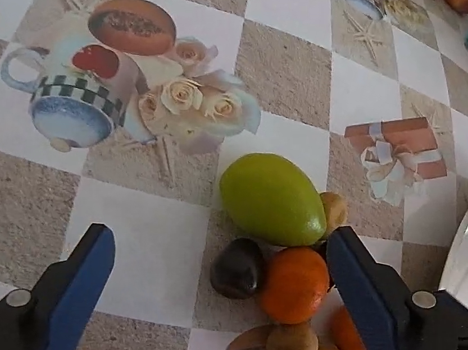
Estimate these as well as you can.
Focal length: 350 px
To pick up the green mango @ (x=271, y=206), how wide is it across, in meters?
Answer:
0.040
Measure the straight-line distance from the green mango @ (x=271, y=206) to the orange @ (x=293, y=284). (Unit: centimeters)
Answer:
3.7
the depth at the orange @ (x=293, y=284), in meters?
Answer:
0.137
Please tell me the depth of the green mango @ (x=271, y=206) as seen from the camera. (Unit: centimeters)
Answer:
14.8
